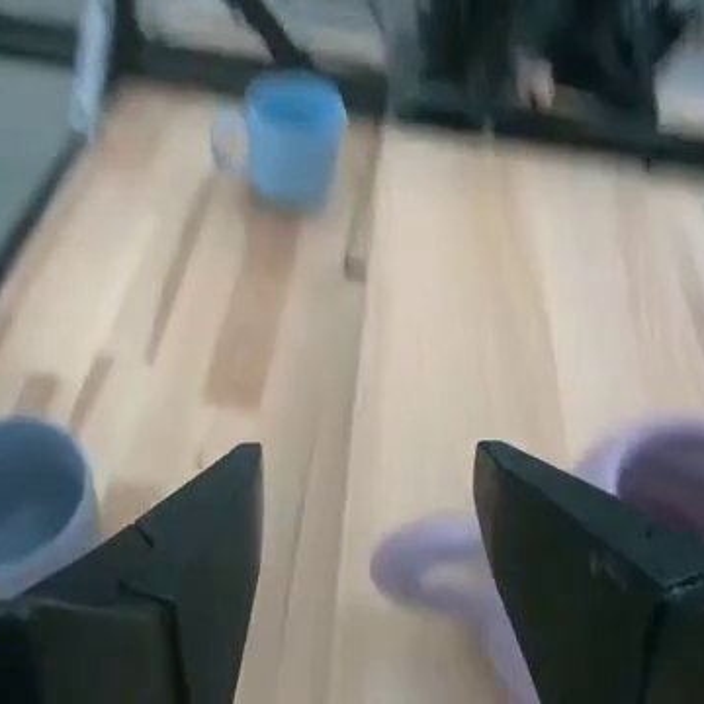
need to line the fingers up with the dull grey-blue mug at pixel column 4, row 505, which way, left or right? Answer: left
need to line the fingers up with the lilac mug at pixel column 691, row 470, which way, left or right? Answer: right
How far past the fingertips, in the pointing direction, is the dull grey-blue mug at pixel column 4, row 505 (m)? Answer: 0.241
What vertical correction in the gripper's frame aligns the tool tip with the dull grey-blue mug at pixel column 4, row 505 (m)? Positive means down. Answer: 0.172
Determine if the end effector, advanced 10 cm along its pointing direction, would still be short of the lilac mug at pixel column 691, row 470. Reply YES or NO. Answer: NO
